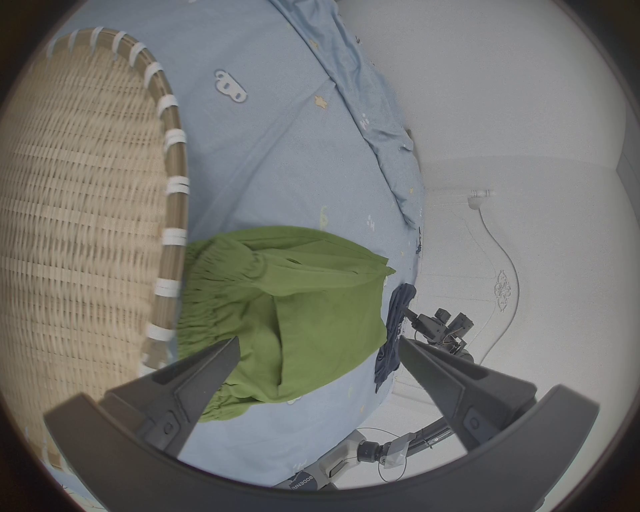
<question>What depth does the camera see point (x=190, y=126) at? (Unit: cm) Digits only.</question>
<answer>11.5</answer>
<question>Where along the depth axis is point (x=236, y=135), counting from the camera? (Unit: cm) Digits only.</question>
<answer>15.4</answer>
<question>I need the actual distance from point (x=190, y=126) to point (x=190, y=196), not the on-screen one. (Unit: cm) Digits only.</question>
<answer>7.2</answer>
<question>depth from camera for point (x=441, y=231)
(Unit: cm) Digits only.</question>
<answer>102.0</answer>
